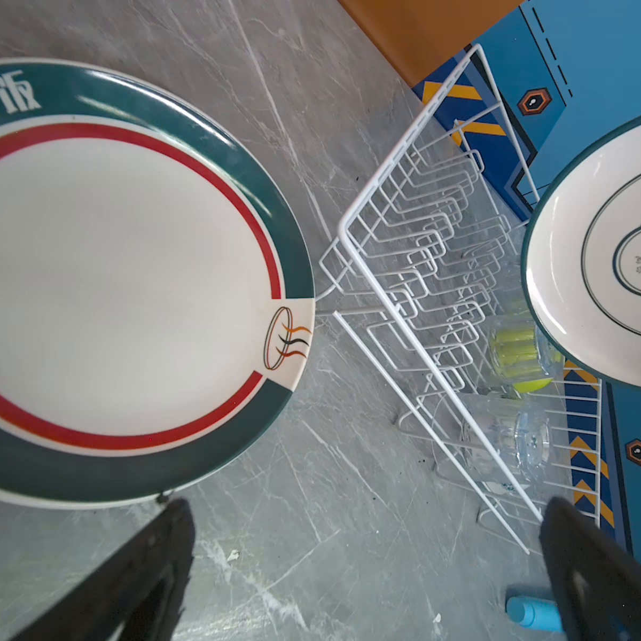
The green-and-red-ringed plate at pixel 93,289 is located 179 millimetres from the end effector's fingertips.
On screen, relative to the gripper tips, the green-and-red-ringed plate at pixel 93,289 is higher.
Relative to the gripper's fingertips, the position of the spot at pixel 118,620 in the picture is lower.
